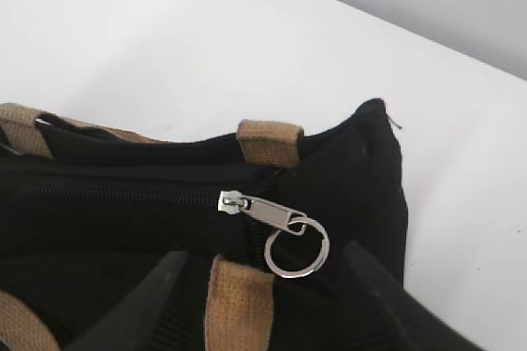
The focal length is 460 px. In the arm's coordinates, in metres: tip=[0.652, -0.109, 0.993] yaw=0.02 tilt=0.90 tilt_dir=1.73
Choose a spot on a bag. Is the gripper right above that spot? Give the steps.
Bag: at (282, 326)
Going straight down, the gripper lands at: (288, 326)
Offset right in the picture ≈ -0.002 m
Offset up in the picture ≈ 0.001 m
Picture right, in the arm's axes = (cos(yaw), sin(yaw)) = (cos(0.02), sin(0.02)) = (1.000, 0.020)
Picture up, in the arm's axes = (-sin(yaw), cos(yaw)) = (-0.020, 1.000)
Move = offset right · picture right + offset up · picture up = -0.002 · (1.000, 0.020) + 0.001 · (-0.020, 1.000) = (-0.002, 0.001) m
Target = tip + move = (0.652, -0.109) + (-0.002, 0.001) = (0.650, -0.108) m
Length of the move = √((-0.002)² + 0.001²) = 0.002 m
Lined up (within 0.02 m)? 0.002 < 0.02, so yes
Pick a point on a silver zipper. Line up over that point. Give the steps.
Silver zipper: at (280, 217)
Going straight down, the gripper lands at: (288, 326)
Offset right in the picture ≈ 0.001 m
Offset up in the picture ≈ 0.037 m
Picture right, in the arm's axes = (cos(yaw), sin(yaw)) = (cos(0.02), sin(0.02)) = (1.000, 0.020)
Picture up, in the arm's axes = (-sin(yaw), cos(yaw)) = (-0.020, 1.000)
Move = offset right · picture right + offset up · picture up = 0.001 · (1.000, 0.020) + 0.037 · (-0.020, 1.000) = (0.000, 0.037) m
Target = tip + move = (0.652, -0.109) + (0.000, 0.037) = (0.652, -0.072) m
Length of the move = √(0.000² + 0.037²) = 0.037 m
Lined up before moving (within 0.02 m)? 0.037 ≥ 0.02, so no
